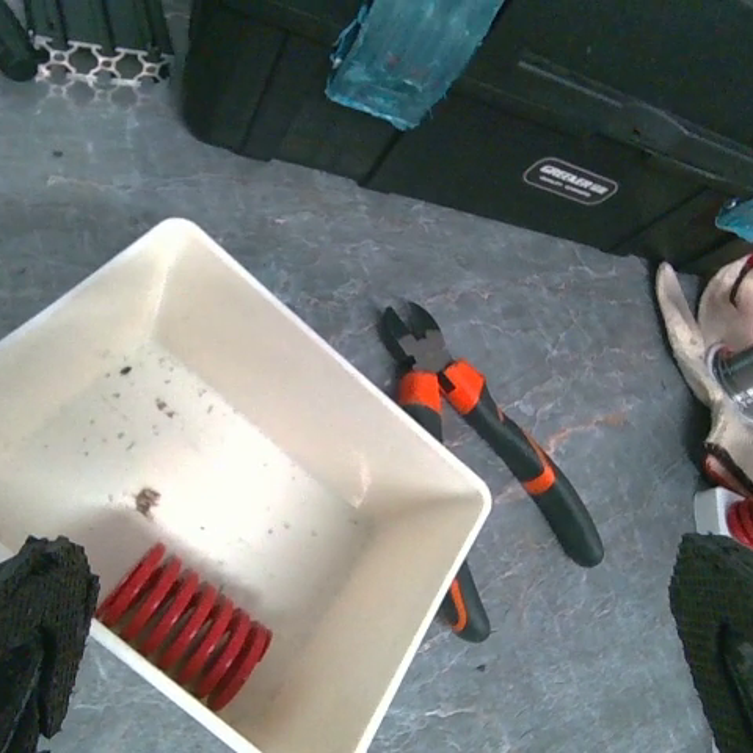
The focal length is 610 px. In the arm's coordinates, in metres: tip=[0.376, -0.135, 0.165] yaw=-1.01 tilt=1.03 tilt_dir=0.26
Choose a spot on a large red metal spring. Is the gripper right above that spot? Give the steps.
Large red metal spring: pixel (173, 618)
Spot straight below the gripper: (222, 661)
Offset right in the image ≈ -0.017 m
Offset up in the image ≈ 0.011 m
Image right, in the arm's axes = (cos(yaw), sin(yaw)) = (cos(-1.01), sin(-1.01)) = (0.532, -0.847)
Image up, in the arm's axes = (-sin(yaw), cos(yaw)) = (0.847, 0.532)
Move = offset right × image right + offset up × image up = -0.017 × (0.532, -0.847) + 0.011 × (0.847, 0.532) = (0.000, 0.020) m
Goal = tip + move = (0.376, -0.135) + (0.000, 0.020) = (0.376, -0.115) m
Distance to move = √(0.000² + 0.020²) = 0.02000 m
Lined up (within 0.02 m)? 0.02000 ≥ 0.02, so no
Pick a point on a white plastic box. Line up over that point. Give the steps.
White plastic box: pixel (165, 377)
Spot straight below the gripper: (222, 661)
Offset right in the image ≈ -0.032 m
Offset up in the image ≈ 0.106 m
Image right, in the arm's axes = (cos(yaw), sin(yaw)) = (cos(-1.01), sin(-1.01)) = (0.532, -0.847)
Image up, in the arm's axes = (-sin(yaw), cos(yaw)) = (0.847, 0.532)
Move = offset right × image right + offset up × image up = -0.032 × (0.532, -0.847) + 0.106 × (0.847, 0.532) = (0.073, 0.083) m
Goal = tip + move = (0.376, -0.135) + (0.073, 0.083) = (0.449, -0.052) m
Distance to move = √(0.073² + 0.083²) = 0.111 m
Lined up before the move (within 0.02 m)? 0.111 ≥ 0.02, so no
